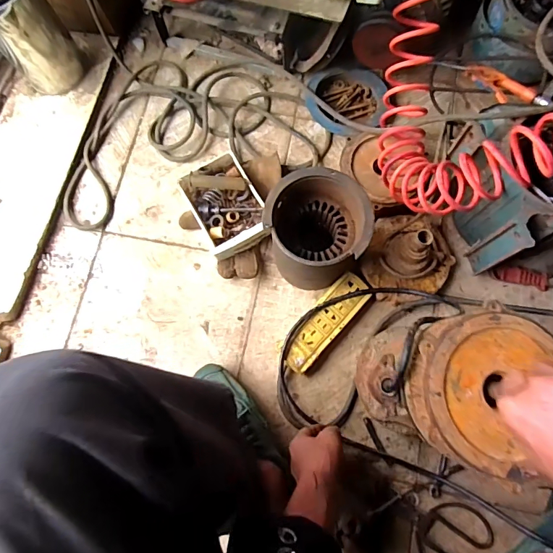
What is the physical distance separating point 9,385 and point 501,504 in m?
0.71

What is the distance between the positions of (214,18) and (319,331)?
23.81 inches

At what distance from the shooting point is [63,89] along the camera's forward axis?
85.4cm

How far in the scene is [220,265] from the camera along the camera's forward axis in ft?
2.43

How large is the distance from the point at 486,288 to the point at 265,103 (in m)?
0.55

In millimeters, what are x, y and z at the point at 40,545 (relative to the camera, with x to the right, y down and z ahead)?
(-122, 139, 225)

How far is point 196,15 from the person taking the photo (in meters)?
0.76

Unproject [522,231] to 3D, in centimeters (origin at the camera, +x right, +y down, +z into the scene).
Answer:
(32.6, -6.1, 54.8)

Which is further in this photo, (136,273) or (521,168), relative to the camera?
(136,273)

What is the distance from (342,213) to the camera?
629 millimetres

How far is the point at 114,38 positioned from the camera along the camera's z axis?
0.85 meters

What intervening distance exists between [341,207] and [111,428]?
1.541 feet

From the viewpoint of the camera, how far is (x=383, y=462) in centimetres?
67.2

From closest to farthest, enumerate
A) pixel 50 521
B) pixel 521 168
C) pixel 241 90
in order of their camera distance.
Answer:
pixel 50 521 → pixel 521 168 → pixel 241 90

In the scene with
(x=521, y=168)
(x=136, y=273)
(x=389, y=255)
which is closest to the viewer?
(x=521, y=168)

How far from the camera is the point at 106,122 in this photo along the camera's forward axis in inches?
32.95

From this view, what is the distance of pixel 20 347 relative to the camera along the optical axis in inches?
29.69

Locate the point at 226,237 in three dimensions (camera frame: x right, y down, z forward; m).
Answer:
(-0.090, -0.072, 0.742)

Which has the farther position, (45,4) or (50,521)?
(45,4)

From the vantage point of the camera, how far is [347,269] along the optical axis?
0.72 meters

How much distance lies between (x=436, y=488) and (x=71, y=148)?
89.4 cm

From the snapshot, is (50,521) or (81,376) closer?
(50,521)

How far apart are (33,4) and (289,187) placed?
1.887 ft
